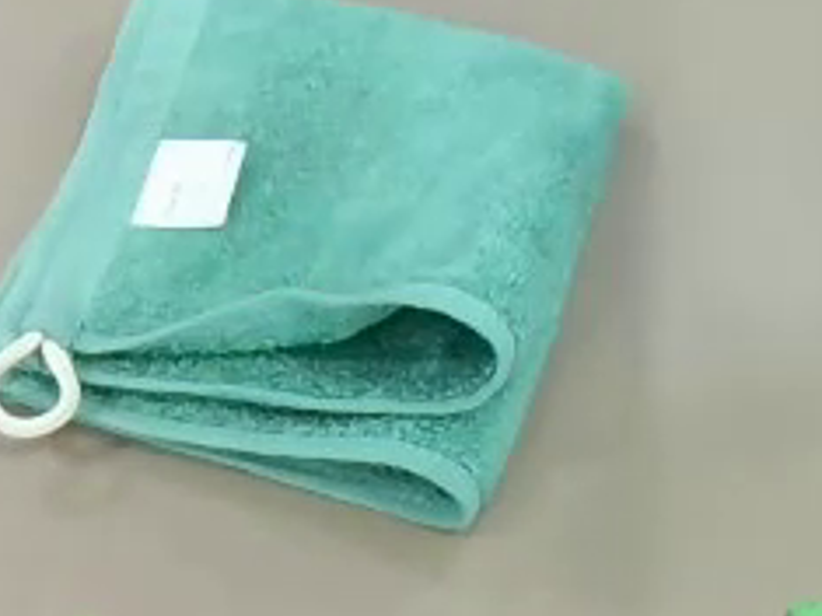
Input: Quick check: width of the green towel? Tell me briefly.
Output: Around 16.6 cm, I'd say.
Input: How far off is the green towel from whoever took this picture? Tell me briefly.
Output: Somewhere near 36.9 cm.
